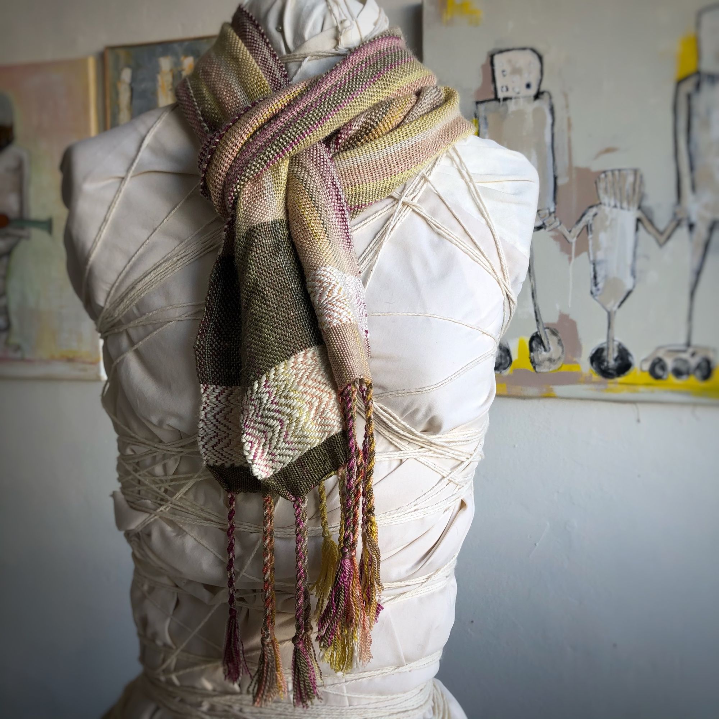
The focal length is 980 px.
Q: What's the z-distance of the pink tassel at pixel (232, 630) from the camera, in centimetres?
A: 85.1 cm
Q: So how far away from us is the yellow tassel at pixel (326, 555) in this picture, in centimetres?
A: 82.8 cm
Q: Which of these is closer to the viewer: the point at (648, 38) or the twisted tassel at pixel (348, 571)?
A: The twisted tassel at pixel (348, 571)
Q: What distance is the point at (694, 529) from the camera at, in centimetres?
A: 127.6 cm
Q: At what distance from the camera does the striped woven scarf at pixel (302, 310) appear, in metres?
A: 0.777 m
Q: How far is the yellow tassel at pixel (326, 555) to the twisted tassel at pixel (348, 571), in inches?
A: 2.0 in
